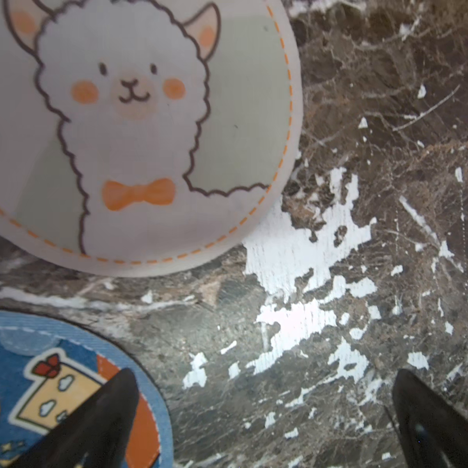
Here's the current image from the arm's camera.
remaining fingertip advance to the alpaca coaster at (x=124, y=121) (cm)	8
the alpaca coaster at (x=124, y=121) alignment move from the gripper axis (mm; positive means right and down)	[-71, -75]
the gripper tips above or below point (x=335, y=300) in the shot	below
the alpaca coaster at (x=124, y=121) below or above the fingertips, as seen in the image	above
